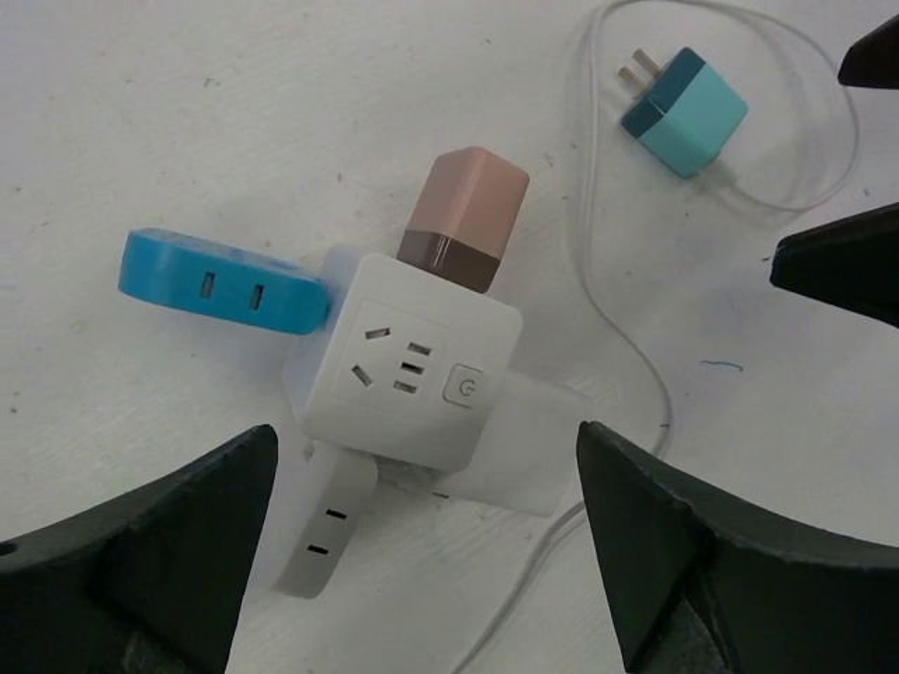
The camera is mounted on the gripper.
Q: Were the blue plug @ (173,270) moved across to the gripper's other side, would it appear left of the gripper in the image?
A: no
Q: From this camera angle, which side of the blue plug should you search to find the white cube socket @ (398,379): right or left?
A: right
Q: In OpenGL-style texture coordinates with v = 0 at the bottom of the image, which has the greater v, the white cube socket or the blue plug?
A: the blue plug
